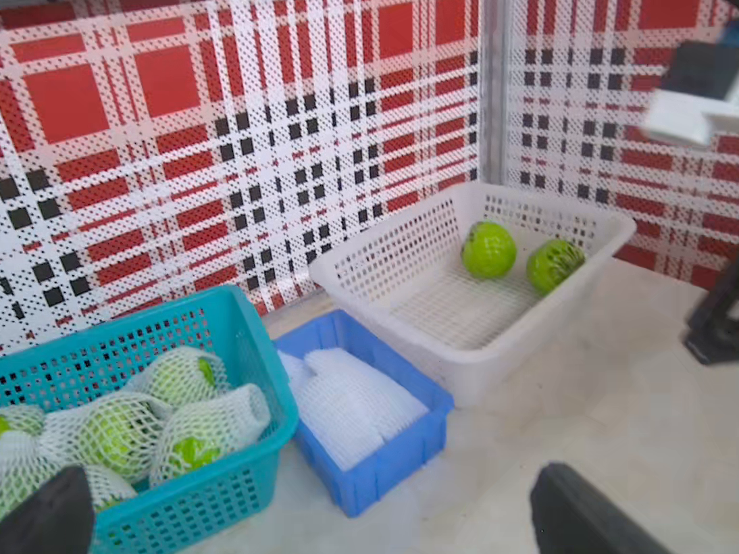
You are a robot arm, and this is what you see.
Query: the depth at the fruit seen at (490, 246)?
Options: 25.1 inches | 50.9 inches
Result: 25.1 inches
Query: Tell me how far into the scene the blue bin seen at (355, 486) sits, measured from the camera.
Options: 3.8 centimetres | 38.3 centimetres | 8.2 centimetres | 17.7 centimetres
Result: 38.3 centimetres
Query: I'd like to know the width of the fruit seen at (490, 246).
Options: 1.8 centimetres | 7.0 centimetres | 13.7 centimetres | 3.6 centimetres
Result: 7.0 centimetres
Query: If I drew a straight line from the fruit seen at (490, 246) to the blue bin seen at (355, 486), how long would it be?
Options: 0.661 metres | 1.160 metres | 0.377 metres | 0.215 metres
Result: 0.377 metres
